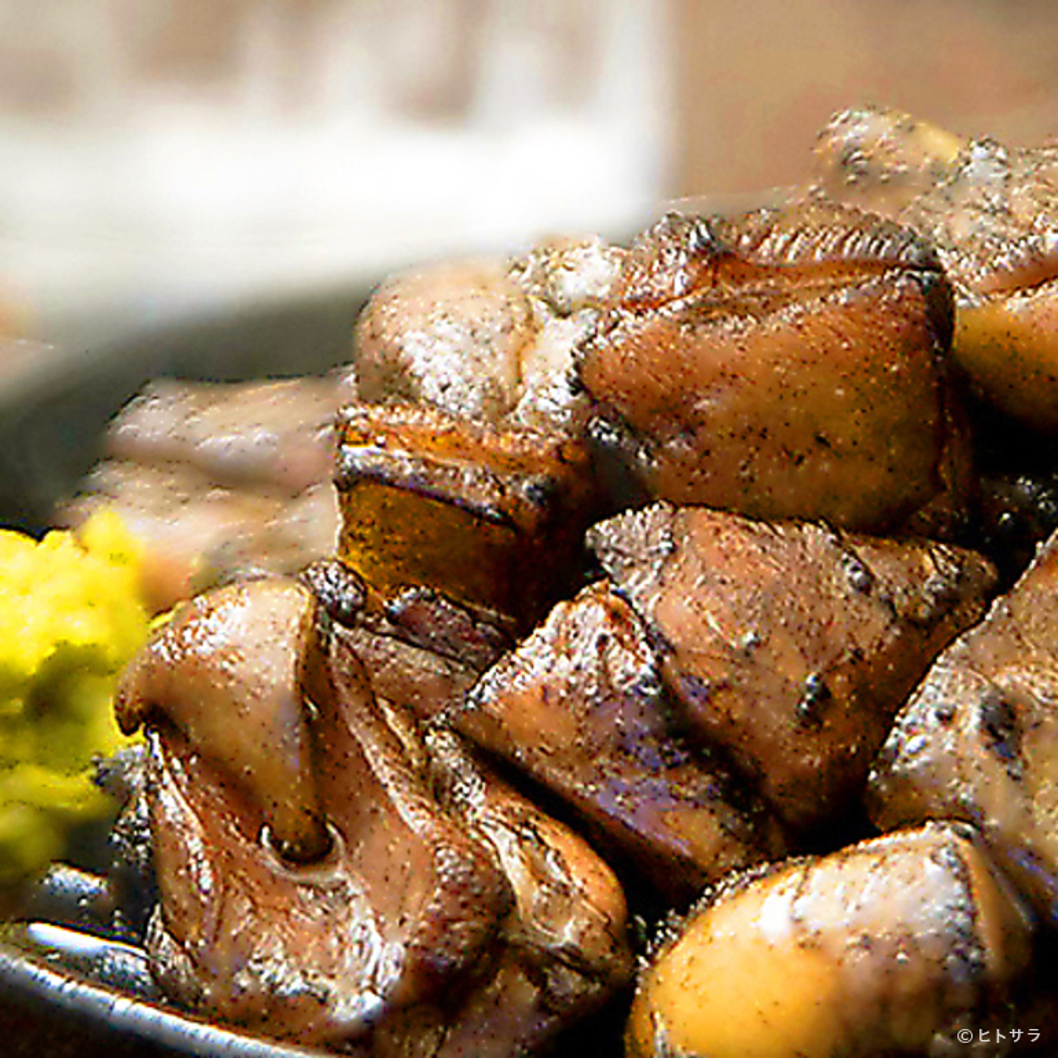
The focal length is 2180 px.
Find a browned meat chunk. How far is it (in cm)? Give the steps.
Location: (383, 865)
Edges: (135, 663), (553, 1031)
Apparent span = sqrt((553 - 135)**2 + (1031 - 663)**2) = 557 px
Actual span ~ 4.0 cm
Depth = focal length * actual span / apparent span = 2180 * 4.0 / 557 = 15.7 cm
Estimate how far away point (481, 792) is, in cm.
16.2
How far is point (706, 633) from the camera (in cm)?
15.9
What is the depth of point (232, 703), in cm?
15.9
